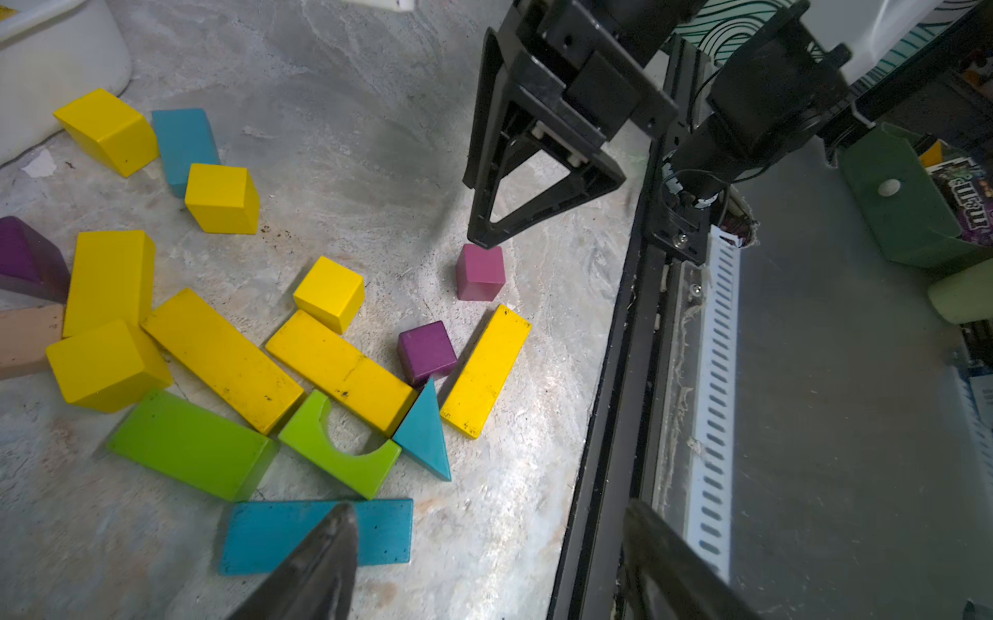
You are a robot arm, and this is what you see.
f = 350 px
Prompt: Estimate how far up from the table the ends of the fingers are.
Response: ~134 millimetres

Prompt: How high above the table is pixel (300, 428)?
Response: ~28 millimetres

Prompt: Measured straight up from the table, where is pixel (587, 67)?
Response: ~169 millimetres

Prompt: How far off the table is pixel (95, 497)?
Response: ~0 millimetres

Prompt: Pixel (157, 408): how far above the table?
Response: ~29 millimetres

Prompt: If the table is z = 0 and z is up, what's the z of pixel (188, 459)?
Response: ~28 millimetres

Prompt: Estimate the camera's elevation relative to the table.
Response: ~237 millimetres

